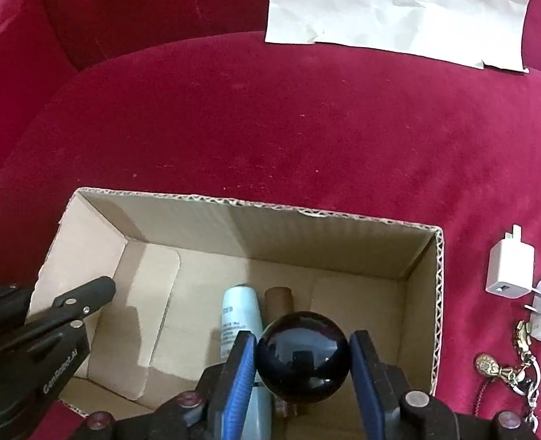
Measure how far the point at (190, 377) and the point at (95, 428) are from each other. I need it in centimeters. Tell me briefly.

Looks like 12.1 cm.

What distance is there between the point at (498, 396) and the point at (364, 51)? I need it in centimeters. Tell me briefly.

About 33.1 cm.

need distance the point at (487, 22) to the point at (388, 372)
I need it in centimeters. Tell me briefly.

Looks like 39.2 cm.

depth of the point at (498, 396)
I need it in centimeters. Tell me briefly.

13.3 cm or so.

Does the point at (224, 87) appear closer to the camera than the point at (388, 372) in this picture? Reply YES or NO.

NO

